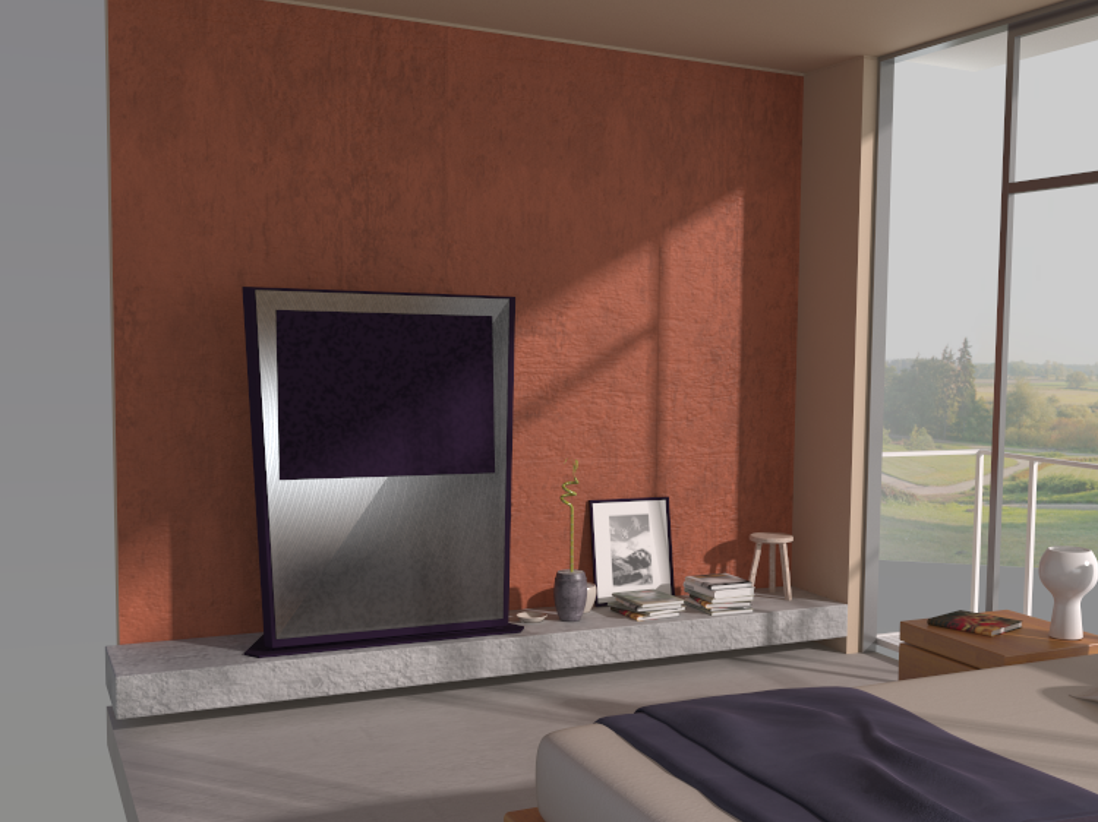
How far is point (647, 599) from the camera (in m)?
6.612
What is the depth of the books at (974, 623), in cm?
513.2
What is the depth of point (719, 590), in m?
6.774
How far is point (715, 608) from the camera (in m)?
6.792
